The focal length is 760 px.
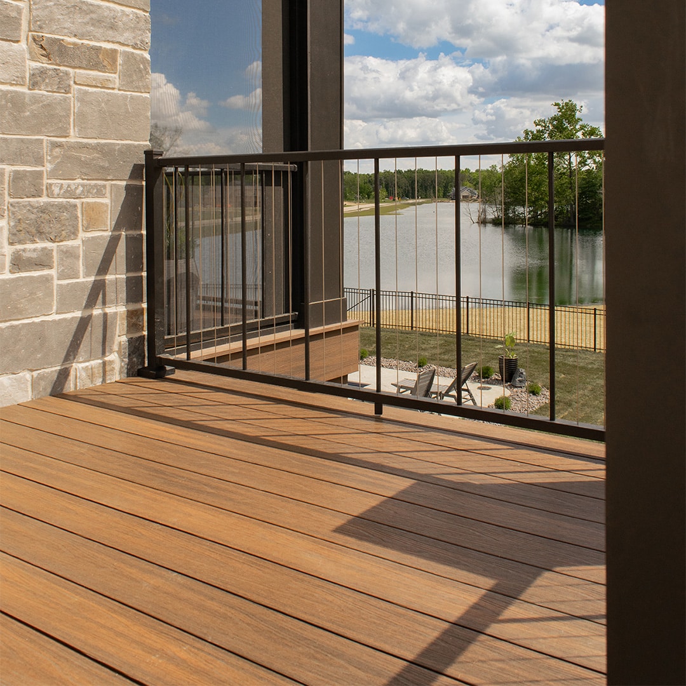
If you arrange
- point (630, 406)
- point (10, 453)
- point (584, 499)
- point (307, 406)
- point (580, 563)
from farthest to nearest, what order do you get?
point (307, 406), point (10, 453), point (584, 499), point (580, 563), point (630, 406)

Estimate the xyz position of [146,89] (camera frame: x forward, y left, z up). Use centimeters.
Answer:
(341, 88, 113)

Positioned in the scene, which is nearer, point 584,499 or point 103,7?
point 584,499

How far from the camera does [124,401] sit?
3.05 m

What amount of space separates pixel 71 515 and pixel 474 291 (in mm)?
1616

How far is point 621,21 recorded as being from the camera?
770mm

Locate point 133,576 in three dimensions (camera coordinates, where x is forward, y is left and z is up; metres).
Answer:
(1.62, 0.44, -0.49)

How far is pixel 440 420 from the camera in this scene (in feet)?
9.20

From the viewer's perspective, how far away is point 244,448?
2502mm

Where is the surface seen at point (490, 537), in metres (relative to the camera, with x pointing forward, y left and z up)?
(1.79, -0.35, -0.46)

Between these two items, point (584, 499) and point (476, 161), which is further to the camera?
point (476, 161)

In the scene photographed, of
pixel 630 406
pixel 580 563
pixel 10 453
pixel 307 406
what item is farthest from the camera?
pixel 307 406

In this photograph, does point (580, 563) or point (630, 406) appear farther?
point (580, 563)

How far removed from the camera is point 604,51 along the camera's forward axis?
0.78 meters

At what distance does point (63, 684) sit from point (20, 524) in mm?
740

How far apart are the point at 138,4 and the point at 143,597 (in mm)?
2736

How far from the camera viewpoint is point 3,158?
9.29ft

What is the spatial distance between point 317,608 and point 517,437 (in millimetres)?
1285

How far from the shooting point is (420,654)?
1.32 m

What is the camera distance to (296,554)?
1709mm

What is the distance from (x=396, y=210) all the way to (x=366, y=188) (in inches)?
22.5

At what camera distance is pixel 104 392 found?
318cm

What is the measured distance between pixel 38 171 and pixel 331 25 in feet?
7.64
